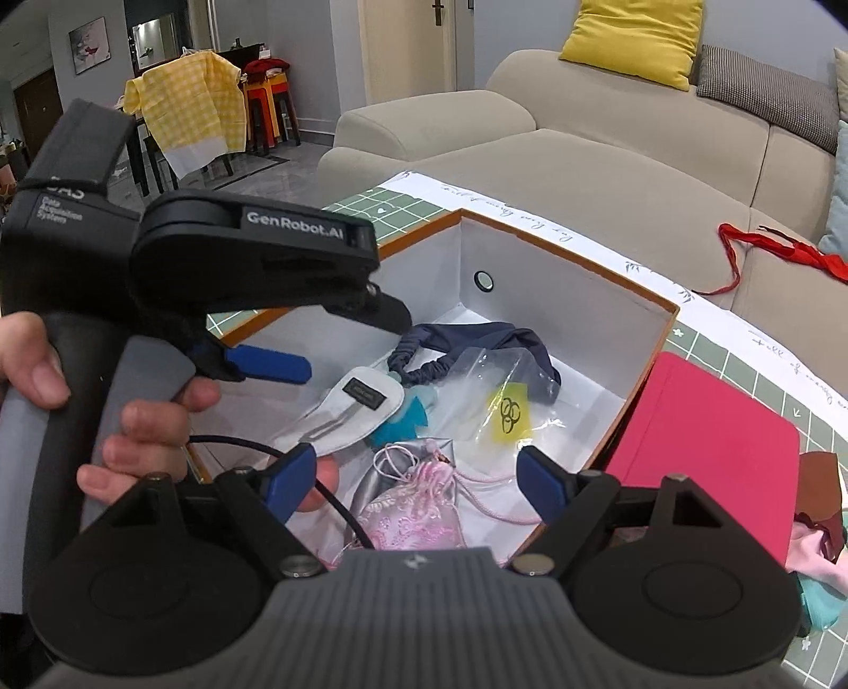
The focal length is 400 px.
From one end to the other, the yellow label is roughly two inches.
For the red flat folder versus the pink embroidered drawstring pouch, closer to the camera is the red flat folder.
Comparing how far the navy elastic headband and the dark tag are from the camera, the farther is the navy elastic headband.
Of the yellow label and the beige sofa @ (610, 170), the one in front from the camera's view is the yellow label.
